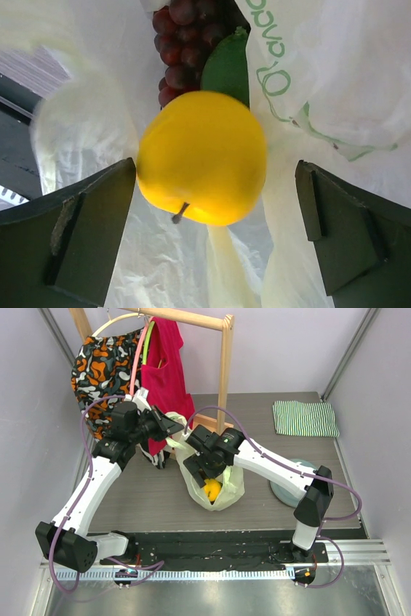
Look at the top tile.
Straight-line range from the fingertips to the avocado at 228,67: eight centimetres.
